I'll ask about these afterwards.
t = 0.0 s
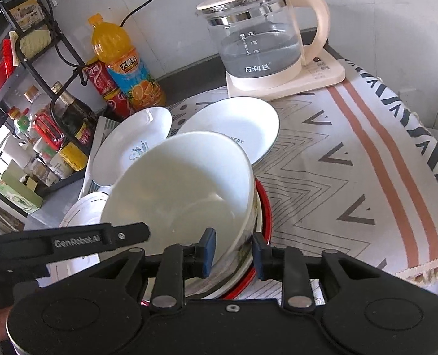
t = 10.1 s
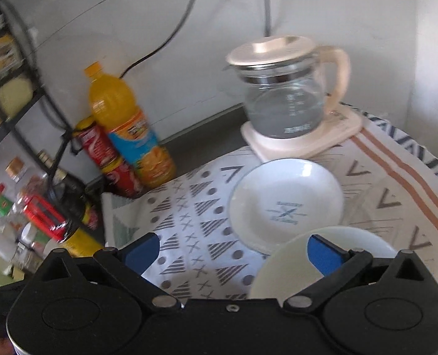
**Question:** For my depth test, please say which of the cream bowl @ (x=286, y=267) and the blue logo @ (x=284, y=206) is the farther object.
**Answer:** the blue logo

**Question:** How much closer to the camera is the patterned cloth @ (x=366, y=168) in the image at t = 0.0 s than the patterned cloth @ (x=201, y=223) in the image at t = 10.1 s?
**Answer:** 14cm

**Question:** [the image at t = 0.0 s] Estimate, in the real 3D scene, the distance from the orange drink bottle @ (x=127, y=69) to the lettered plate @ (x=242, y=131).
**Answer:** 29cm

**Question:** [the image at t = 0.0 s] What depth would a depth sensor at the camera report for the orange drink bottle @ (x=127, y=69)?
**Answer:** 43cm

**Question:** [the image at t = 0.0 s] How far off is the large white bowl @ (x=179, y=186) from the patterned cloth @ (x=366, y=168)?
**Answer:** 22cm

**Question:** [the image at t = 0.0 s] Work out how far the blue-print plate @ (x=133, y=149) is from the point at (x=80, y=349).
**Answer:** 47cm

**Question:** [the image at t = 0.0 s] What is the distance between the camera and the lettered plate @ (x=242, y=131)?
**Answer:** 36cm

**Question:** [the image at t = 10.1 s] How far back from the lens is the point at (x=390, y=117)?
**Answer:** 75cm

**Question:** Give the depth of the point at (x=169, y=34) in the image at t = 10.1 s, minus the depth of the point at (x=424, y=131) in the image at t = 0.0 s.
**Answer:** 16cm

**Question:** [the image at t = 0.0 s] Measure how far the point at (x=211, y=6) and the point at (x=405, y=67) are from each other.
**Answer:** 66cm

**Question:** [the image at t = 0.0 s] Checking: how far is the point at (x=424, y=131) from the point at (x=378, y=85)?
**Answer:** 14cm

